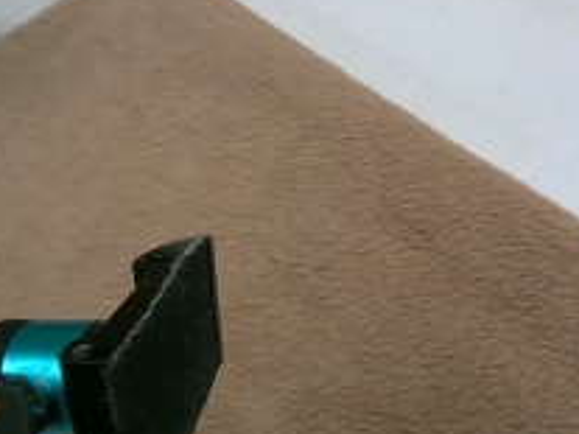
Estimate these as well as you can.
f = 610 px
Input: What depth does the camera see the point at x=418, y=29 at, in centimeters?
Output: 28.1
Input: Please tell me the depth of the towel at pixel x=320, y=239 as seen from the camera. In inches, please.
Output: 8.2
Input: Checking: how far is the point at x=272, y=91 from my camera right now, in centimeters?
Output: 26.3
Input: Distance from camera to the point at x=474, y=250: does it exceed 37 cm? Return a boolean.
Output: False
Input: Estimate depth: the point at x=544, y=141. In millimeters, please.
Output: 219
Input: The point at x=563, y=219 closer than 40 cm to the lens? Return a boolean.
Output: True
